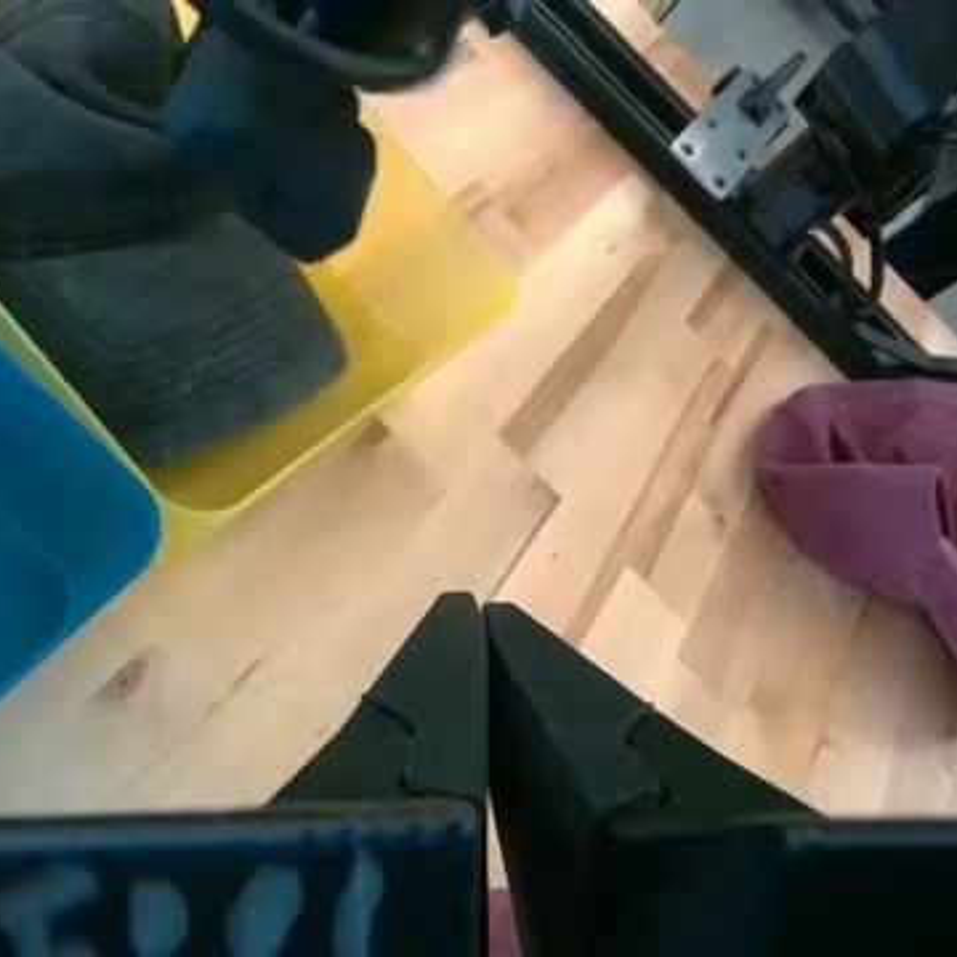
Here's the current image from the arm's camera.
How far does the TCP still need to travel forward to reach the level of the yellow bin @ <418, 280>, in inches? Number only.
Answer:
12.9
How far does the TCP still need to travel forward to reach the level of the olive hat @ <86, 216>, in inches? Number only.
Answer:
8.2
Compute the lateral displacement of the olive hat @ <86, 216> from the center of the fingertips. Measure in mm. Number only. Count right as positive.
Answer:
-122
